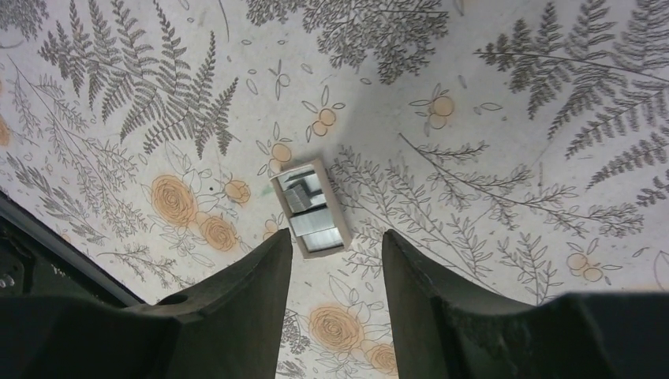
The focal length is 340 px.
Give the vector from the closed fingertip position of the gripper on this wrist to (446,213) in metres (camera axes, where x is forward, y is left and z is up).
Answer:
(0.037, -0.060, 0.007)

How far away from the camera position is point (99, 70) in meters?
0.23

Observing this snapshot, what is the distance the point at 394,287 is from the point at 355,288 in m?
0.11

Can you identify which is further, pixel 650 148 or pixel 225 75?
pixel 225 75

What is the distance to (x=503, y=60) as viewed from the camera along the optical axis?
0.15 m

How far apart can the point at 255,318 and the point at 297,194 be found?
0.11 meters

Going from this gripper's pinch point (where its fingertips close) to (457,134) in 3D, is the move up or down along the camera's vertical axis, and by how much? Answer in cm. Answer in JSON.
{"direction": "up", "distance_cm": 4.8}

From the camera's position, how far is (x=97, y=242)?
28.8 cm

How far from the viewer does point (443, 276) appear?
9.0 cm

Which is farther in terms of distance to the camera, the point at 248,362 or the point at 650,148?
the point at 650,148

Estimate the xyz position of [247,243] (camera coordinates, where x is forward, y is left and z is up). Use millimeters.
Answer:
(237, 63, -35)

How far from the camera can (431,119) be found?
6.77 inches

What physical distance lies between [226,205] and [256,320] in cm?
15.7

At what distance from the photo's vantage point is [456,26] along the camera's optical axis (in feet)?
0.51

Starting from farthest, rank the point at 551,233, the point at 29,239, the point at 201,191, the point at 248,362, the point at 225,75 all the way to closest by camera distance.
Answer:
the point at 29,239 > the point at 201,191 > the point at 225,75 > the point at 551,233 > the point at 248,362

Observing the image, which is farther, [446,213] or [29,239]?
[29,239]

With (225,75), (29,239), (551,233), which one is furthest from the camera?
(29,239)

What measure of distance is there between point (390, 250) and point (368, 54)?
0.337 ft

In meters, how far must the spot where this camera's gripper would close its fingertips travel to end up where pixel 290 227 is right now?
0.06

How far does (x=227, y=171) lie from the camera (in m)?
0.22

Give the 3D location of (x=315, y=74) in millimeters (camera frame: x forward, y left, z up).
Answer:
(182, 12, 63)

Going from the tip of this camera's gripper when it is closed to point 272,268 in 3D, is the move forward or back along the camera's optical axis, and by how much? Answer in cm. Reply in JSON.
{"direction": "back", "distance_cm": 4.4}

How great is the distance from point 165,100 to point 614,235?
0.26 meters

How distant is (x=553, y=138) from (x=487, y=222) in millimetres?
51

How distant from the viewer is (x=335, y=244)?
0.688ft

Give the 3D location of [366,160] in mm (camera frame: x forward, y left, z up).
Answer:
(190, -16, 18)

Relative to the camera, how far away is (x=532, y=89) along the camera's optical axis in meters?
0.15
